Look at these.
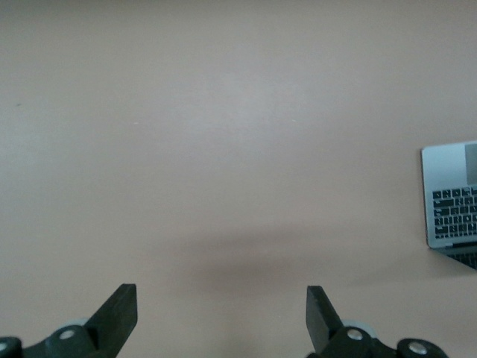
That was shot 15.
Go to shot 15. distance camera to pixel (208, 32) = 581 mm
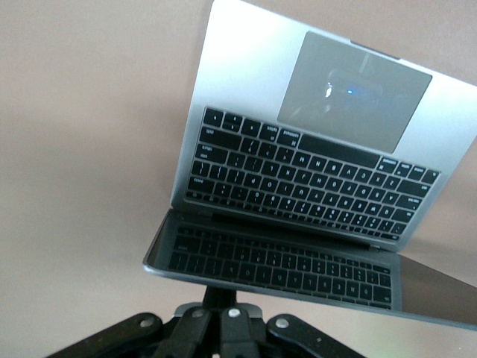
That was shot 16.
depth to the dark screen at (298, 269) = 251 mm
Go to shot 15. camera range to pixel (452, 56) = 567 mm
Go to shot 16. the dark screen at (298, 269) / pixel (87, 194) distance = 232 mm
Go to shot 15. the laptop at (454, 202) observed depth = 584 mm
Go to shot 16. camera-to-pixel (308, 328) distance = 107 mm
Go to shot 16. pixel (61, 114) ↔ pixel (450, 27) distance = 372 mm
